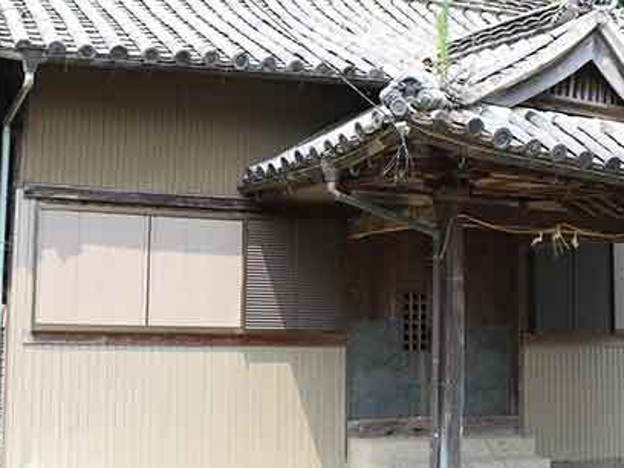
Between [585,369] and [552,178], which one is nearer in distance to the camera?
[552,178]

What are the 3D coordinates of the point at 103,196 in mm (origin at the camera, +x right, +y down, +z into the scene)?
(-1837, -333, 9609)

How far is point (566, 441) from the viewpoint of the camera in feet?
37.5

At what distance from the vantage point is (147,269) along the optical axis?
9679mm

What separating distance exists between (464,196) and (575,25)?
1793 millimetres

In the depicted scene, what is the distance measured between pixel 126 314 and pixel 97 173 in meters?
1.27

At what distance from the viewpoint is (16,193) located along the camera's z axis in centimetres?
939

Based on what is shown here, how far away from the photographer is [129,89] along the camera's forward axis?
386 inches

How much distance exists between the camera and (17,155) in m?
9.46

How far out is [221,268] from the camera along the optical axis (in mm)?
9971

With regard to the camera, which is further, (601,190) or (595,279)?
(595,279)

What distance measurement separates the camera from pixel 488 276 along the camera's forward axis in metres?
11.3

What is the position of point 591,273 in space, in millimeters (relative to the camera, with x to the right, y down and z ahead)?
(3047, 425, 11751)

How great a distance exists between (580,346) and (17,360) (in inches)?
230

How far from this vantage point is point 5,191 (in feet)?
31.4

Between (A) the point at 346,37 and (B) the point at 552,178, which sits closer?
(B) the point at 552,178

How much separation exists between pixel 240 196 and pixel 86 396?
228 centimetres

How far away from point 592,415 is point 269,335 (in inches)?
152

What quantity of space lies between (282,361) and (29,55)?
11.8 ft

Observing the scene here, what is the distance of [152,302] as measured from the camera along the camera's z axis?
9648mm

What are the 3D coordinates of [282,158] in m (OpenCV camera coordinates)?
(-0.25, -0.64, 9.15)
